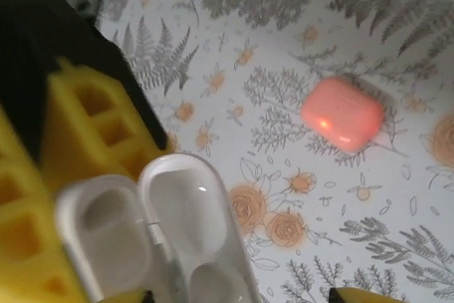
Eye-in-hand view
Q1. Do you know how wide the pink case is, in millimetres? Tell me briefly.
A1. About 58 millimetres, judging by the image.

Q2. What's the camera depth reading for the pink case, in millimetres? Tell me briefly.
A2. 290 millimetres, roughly.

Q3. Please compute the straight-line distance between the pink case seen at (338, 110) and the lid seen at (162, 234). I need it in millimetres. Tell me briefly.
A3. Approximately 216 millimetres.

